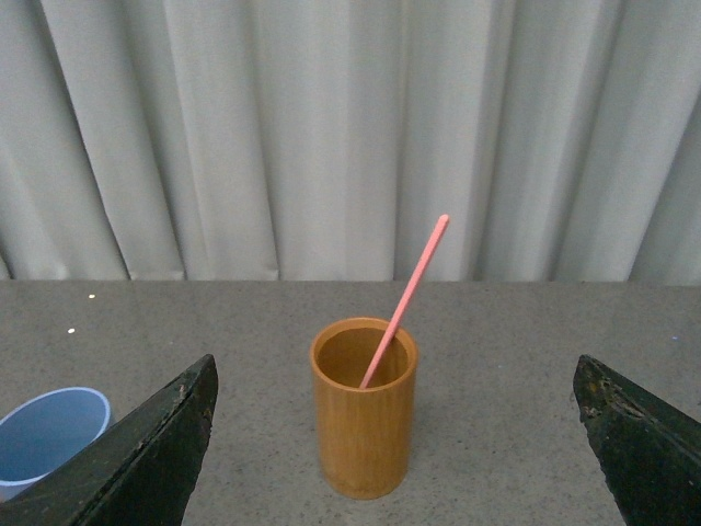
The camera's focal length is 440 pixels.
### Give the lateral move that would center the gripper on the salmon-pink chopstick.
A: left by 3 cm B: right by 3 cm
B

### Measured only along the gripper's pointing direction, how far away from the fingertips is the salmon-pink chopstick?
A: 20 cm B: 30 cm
A

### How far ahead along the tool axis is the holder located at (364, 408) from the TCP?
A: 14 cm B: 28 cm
A

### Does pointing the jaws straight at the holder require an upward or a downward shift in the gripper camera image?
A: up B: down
B

